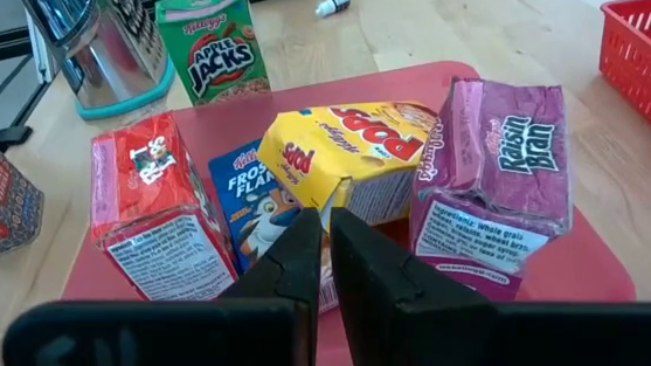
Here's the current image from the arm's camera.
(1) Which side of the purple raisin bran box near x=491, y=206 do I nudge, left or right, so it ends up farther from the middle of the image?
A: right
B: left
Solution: B
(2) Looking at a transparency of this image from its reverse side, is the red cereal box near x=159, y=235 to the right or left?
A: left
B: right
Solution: B
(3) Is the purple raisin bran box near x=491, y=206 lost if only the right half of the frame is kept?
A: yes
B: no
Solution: B
